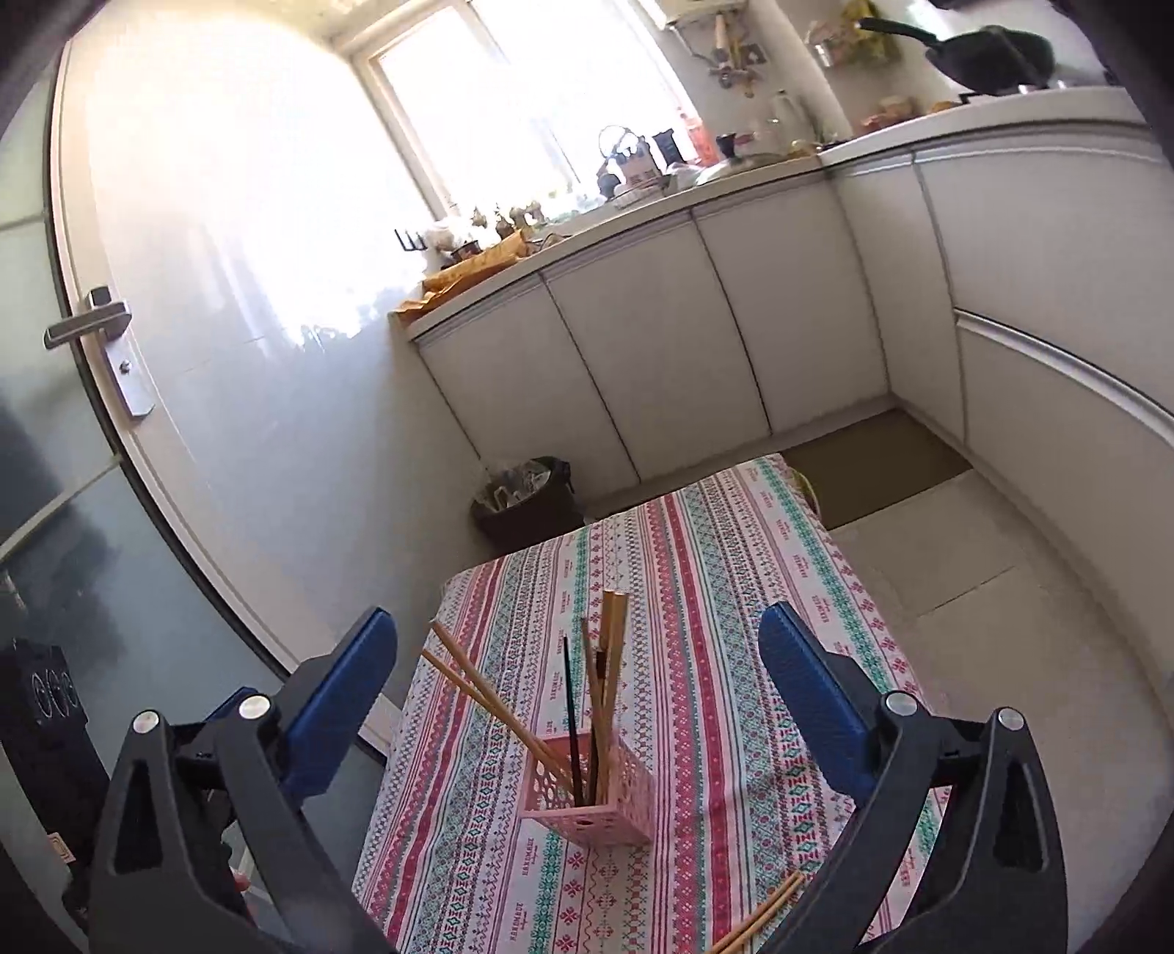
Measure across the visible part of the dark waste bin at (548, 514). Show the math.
Actual span ≈ 26.5 cm
Opposite edges: (474, 523), (572, 487)
Span in the image = √((572 - 474)² + (523 - 487)²) = 104 px
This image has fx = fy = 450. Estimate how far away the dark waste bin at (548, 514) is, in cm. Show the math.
Distance from the camera = focal length × actual span / span in the image = 450 × 26.5 / 104 = 114.7 cm
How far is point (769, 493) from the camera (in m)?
0.608
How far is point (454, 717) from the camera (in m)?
0.510
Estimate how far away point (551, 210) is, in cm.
146.3
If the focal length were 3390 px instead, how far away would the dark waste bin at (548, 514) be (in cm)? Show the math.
Distance from the camera = focal length × actual span / span in the image = 3390 × 26.5 / 104 = 863.8 cm
